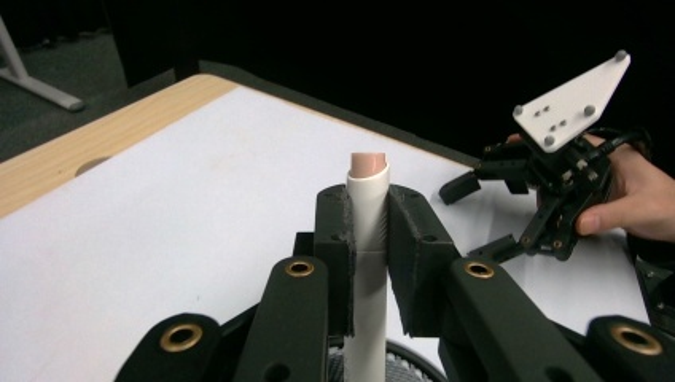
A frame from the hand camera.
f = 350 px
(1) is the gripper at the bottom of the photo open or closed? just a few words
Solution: closed around an object
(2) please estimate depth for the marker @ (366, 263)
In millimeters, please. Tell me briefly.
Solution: Estimated at 101 millimetres.
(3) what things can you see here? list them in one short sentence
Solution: there's a black gripper holding a white stick with a pinkish tip, a second black gripper with a white plate on it, a person's hand, and a table with a white surface.
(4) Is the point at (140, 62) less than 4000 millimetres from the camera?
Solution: Yes
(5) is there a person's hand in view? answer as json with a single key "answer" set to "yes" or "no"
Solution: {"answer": "yes"}
